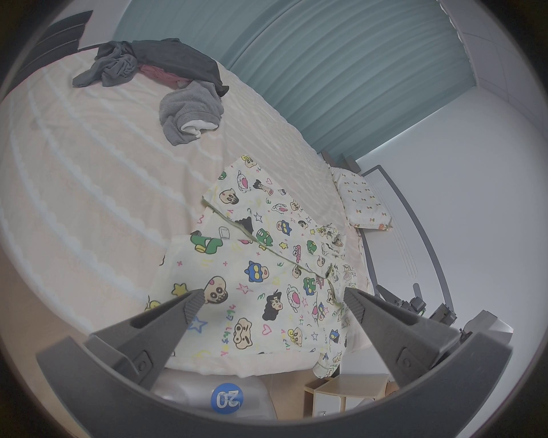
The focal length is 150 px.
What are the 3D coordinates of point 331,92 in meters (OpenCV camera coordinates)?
(0.559, -1.215, 1.086)

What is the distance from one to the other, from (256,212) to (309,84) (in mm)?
1479

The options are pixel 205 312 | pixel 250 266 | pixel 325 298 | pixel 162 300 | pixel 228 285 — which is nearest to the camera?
pixel 162 300

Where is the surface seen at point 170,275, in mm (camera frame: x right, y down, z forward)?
(-141, 78, 169)

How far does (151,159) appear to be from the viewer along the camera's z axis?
21.5 cm

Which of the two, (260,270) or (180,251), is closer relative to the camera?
(180,251)

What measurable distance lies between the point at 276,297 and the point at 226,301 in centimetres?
10.8

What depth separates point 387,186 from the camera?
1.11 m

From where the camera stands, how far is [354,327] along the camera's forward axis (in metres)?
0.44

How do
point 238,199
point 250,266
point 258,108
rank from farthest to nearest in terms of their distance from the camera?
point 258,108 → point 238,199 → point 250,266

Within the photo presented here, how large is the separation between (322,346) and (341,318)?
0.488 ft

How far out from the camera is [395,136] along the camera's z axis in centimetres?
126.0

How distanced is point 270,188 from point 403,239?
1023 millimetres

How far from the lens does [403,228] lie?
84.9cm

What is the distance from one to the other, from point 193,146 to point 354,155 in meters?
1.86

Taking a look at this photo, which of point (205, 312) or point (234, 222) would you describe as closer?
point (205, 312)

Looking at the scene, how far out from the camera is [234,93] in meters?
0.63

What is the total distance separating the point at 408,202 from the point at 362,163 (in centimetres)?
77.8

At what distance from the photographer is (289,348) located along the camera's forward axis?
23.8 cm

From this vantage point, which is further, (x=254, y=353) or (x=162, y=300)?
(x=254, y=353)

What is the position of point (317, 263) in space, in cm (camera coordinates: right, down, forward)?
(13.6, 13.6, 43.4)

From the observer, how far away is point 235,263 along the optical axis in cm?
25.0

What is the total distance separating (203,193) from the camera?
270mm
